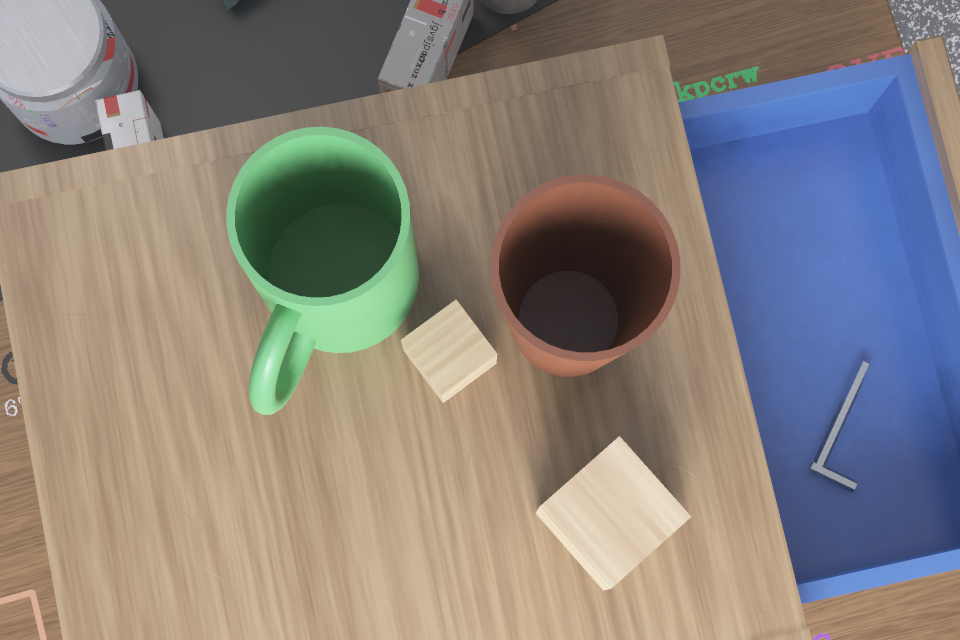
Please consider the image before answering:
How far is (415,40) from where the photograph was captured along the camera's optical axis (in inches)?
42.10

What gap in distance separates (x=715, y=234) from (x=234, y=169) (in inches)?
9.12

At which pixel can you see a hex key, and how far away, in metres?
(836, 430), 0.806 metres

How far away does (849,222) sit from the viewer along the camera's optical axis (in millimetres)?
828

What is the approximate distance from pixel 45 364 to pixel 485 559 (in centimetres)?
19.8

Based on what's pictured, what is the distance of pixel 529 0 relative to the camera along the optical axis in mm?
1122

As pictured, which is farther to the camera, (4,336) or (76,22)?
(4,336)

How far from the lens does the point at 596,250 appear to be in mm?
696

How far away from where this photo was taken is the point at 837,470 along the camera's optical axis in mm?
808

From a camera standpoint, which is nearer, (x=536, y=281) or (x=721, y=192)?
(x=536, y=281)

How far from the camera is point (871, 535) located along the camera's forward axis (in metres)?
0.80

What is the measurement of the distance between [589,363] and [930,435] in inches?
9.90

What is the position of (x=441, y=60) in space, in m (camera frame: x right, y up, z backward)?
(-0.024, 0.159, -1.079)

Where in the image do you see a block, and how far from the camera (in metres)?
(449,351), 0.700 metres

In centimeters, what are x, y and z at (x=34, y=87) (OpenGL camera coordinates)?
(-26.1, 13.6, -103.1)

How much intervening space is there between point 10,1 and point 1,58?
35 mm

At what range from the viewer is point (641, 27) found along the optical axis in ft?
3.76

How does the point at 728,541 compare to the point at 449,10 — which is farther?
the point at 449,10

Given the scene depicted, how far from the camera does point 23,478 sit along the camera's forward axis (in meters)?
1.09
